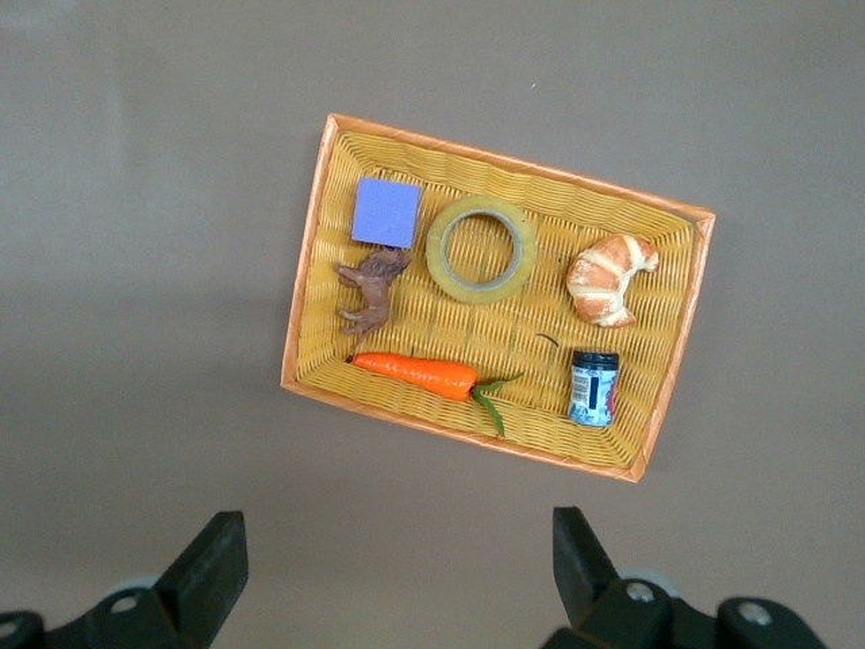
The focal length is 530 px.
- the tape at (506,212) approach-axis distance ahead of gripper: 40.2 cm
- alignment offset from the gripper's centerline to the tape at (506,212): Right: 8.8 cm, up: 13.3 cm
